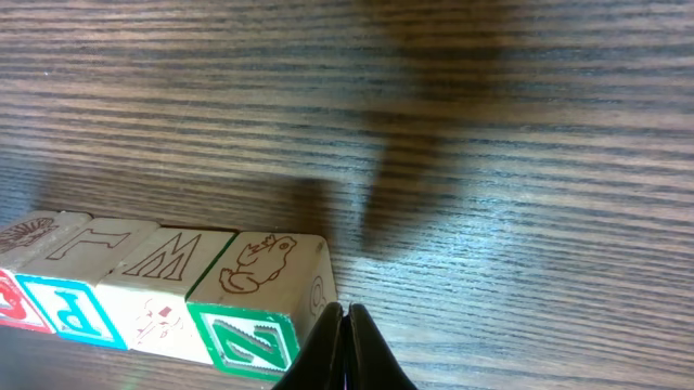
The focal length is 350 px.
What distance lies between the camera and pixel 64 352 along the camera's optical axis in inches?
7.89

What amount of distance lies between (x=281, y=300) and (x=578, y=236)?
0.08m

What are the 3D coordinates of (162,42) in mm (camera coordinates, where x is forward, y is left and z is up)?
(87, 46, 38)

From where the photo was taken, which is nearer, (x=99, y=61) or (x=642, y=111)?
(x=642, y=111)

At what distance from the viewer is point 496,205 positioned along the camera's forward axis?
89 millimetres

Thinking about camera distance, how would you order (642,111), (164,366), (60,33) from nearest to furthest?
(642,111)
(60,33)
(164,366)

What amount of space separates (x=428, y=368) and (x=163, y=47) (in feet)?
0.44

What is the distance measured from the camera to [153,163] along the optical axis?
4.27 inches

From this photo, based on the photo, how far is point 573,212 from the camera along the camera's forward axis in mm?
85

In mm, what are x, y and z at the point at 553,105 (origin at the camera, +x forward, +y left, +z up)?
(74, -44, 19)

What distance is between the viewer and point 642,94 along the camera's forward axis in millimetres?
69

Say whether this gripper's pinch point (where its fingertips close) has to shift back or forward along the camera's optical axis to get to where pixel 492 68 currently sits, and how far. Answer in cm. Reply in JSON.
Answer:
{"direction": "back", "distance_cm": 2.2}

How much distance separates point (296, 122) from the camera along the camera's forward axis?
90mm

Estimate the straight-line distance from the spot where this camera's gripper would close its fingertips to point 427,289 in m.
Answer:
0.03

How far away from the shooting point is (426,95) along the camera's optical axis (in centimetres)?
7.9

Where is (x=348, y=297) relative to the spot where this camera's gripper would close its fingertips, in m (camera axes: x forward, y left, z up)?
(0.024, -0.002, 0.000)

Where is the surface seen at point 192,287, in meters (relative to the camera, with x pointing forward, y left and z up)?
(0.094, 0.041, -0.025)

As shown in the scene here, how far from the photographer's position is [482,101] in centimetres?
7.7

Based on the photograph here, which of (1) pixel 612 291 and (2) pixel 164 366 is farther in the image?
(2) pixel 164 366

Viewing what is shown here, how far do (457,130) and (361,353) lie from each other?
5.2 centimetres

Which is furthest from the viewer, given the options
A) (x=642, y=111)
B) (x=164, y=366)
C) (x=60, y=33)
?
(x=164, y=366)

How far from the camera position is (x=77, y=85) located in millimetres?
100

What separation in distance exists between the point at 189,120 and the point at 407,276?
0.08 meters

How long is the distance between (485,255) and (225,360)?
79 mm

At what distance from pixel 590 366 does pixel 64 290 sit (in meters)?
0.16

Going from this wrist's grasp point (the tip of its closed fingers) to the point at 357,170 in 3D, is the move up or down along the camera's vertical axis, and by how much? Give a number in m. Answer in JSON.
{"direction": "up", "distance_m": 0.041}
